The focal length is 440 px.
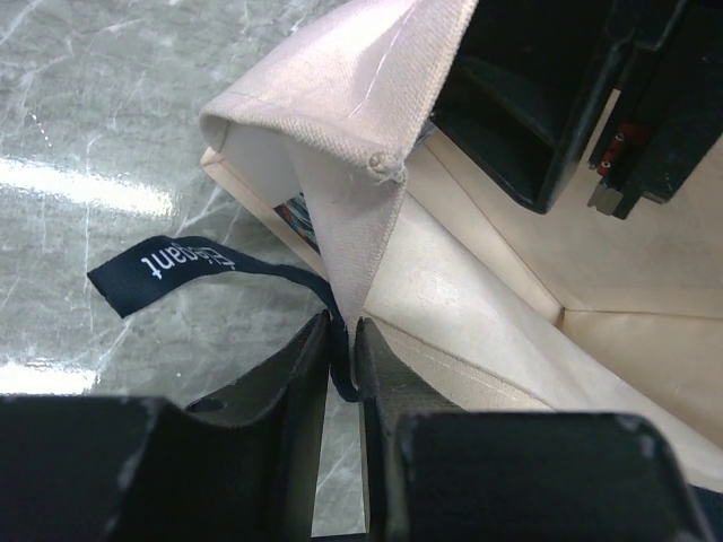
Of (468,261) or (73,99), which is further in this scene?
(73,99)

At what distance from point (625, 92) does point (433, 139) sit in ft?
0.859

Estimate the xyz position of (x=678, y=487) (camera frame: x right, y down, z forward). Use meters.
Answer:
(0.023, 0.015, 0.031)

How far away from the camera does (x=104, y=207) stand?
28.1 centimetres

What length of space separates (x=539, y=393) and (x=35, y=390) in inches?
11.25

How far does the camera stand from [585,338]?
1.243ft

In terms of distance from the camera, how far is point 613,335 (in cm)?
35.6

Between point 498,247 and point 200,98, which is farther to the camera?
point 498,247

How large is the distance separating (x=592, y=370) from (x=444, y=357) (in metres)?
0.092

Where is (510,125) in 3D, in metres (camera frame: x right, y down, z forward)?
(0.045, -0.044, 0.131)

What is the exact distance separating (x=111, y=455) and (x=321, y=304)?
310mm

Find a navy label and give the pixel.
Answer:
(167,264)

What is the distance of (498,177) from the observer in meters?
0.130

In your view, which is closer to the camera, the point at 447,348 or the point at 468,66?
the point at 468,66

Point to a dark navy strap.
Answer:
(299, 274)

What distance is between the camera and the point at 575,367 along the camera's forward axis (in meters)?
0.195

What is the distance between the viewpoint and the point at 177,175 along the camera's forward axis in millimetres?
298

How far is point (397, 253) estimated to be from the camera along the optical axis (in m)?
0.158

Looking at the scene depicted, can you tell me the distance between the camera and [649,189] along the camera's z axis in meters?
0.104
